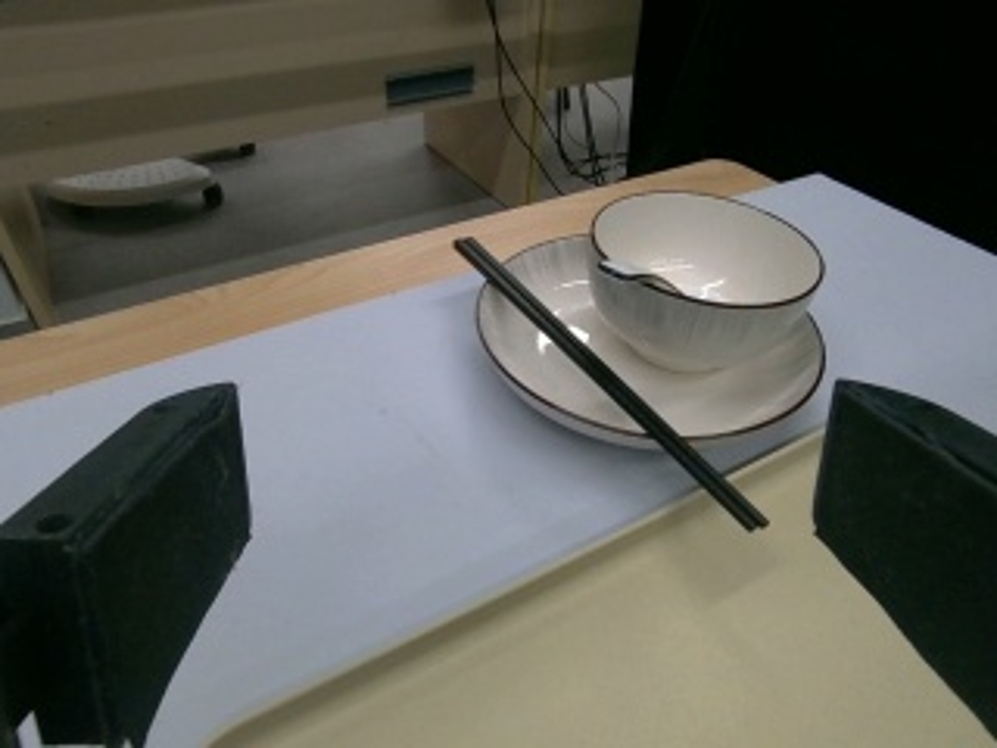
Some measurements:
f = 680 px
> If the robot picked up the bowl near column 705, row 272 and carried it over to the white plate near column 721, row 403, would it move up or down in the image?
down
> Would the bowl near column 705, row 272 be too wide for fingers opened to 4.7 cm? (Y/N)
Y.
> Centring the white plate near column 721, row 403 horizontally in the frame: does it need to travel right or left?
left
